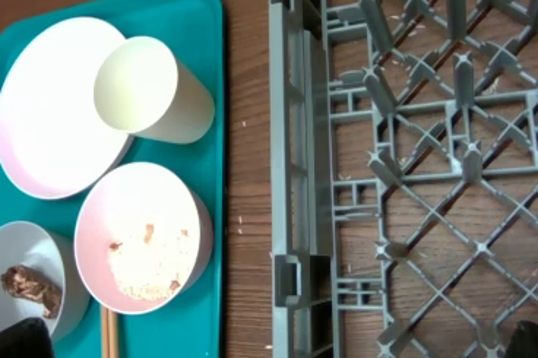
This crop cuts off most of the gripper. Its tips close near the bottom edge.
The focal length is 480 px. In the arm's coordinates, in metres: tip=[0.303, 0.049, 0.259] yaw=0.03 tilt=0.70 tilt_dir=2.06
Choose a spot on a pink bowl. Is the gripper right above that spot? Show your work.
Pink bowl: at (139, 196)
Spot straight below the gripper: (407, 284)
Offset right in the image ~ -0.217 m
Offset up in the image ~ 0.070 m
Image right, in the arm's axes = (cos(yaw), sin(yaw)) = (cos(0.03), sin(0.03)) = (1.000, 0.030)
Image up, in the arm's axes = (-sin(yaw), cos(yaw)) = (-0.030, 1.000)
Move = offset right * image right + offset up * image up = -0.217 * (1.000, 0.030) + 0.070 * (-0.030, 1.000) = (-0.219, 0.063) m
New position = tip + move = (0.303, 0.049) + (-0.219, 0.063) = (0.084, 0.112) m
Distance to move = sqrt((-0.219)**2 + 0.063**2) = 0.228 m
Lined up (within 0.02 m)? 0.228 >= 0.02, so no
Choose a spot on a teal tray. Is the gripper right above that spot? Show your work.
Teal tray: at (171, 10)
Spot straight below the gripper: (407, 284)
Offset right in the image ~ -0.212 m
Offset up in the image ~ 0.256 m
Image right, in the arm's axes = (cos(yaw), sin(yaw)) = (cos(0.03), sin(0.03)) = (1.000, 0.030)
Image up, in the arm's axes = (-sin(yaw), cos(yaw)) = (-0.030, 1.000)
Move = offset right * image right + offset up * image up = -0.212 * (1.000, 0.030) + 0.256 * (-0.030, 1.000) = (-0.220, 0.250) m
New position = tip + move = (0.303, 0.049) + (-0.220, 0.250) = (0.083, 0.299) m
Distance to move = sqrt((-0.220)**2 + 0.250**2) = 0.333 m
Lined up (within 0.02 m)? 0.333 >= 0.02, so no
